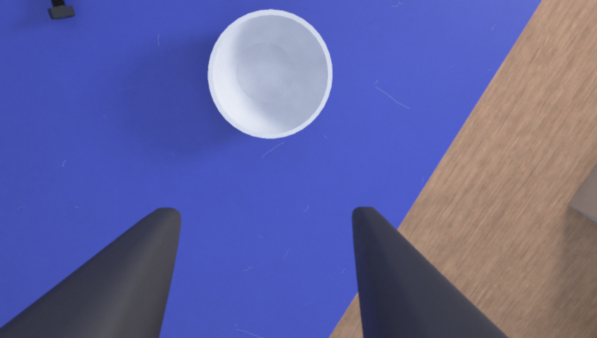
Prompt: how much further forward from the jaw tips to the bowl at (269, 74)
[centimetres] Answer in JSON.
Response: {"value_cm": 17.9}

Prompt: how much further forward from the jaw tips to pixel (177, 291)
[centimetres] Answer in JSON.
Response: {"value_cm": 10.3}

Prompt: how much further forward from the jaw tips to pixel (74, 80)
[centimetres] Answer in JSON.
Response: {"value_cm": 15.3}

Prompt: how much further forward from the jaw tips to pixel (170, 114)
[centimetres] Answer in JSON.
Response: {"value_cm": 15.7}

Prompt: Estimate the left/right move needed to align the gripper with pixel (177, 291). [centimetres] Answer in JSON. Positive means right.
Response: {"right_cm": -9.0}

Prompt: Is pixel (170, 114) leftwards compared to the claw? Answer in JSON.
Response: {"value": true}

